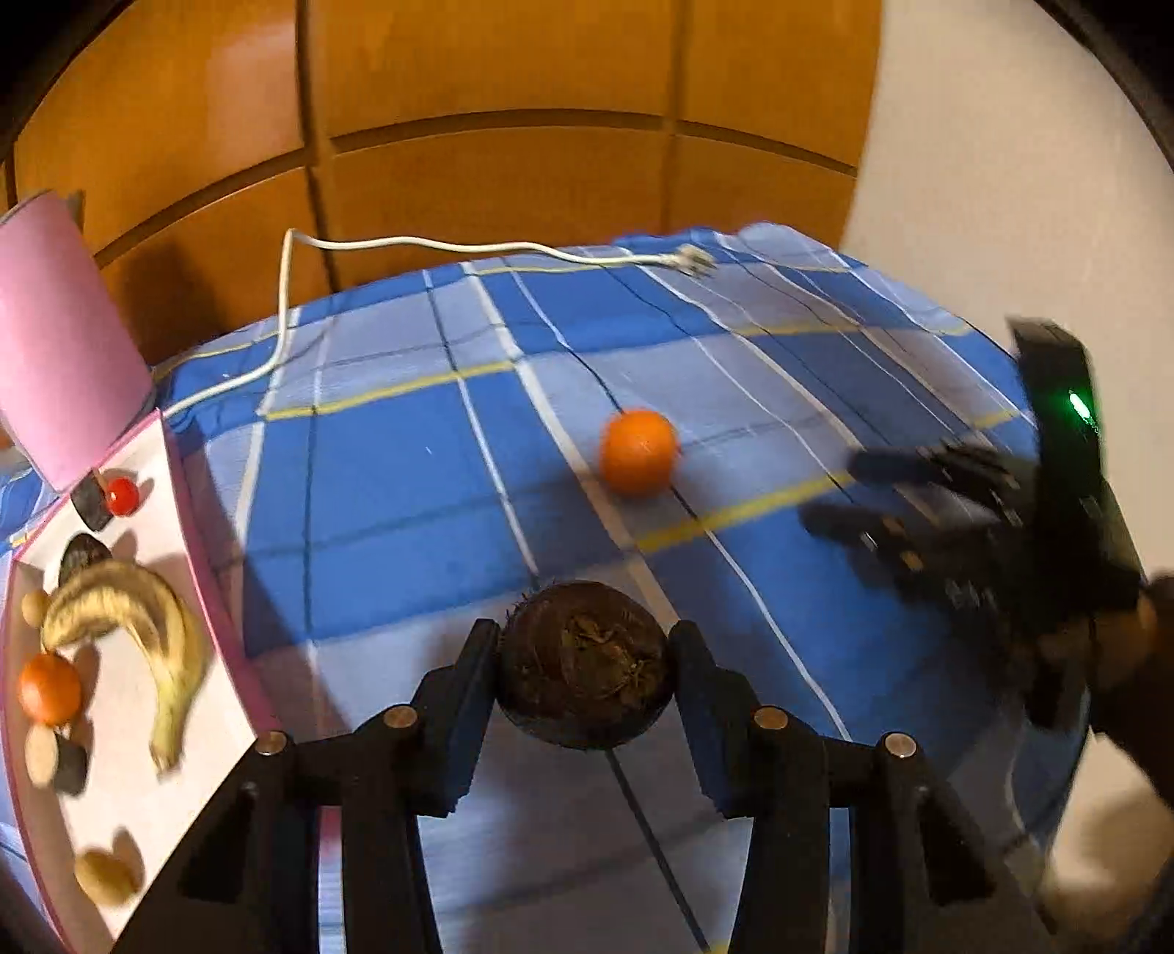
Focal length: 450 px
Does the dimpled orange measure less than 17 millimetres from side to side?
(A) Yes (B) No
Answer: B
